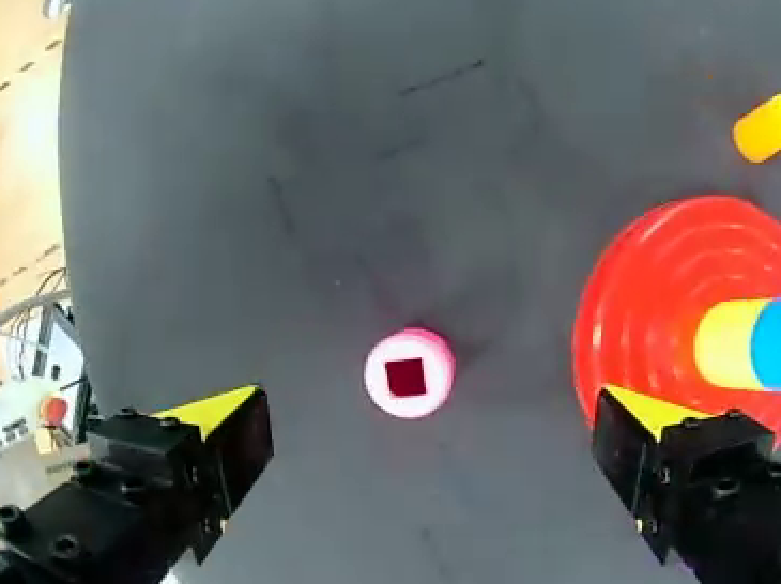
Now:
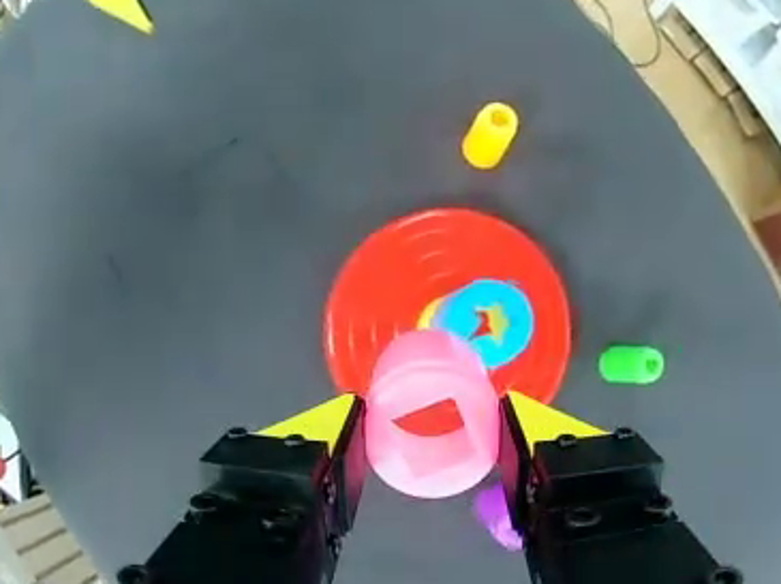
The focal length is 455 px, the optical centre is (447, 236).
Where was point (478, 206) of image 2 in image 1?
[754, 201]
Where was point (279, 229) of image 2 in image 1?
[531, 183]
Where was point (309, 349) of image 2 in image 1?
[549, 341]
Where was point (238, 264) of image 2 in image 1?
[471, 217]
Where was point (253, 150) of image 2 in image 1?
[501, 80]
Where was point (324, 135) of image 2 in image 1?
[590, 81]
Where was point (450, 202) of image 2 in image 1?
[723, 190]
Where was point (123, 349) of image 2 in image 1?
[275, 303]
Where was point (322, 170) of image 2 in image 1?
[588, 121]
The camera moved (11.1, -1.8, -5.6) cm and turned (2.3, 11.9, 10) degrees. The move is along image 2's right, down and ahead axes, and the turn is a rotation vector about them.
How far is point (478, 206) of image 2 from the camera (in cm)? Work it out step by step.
In image 1: (754, 201)
Lens distortion: too large to triangulate
Estimated depth ≈ 33.8 cm
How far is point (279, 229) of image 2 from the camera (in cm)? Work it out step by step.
In image 1: (531, 183)
Lens distortion: too large to triangulate
Estimated depth ≈ 31.3 cm
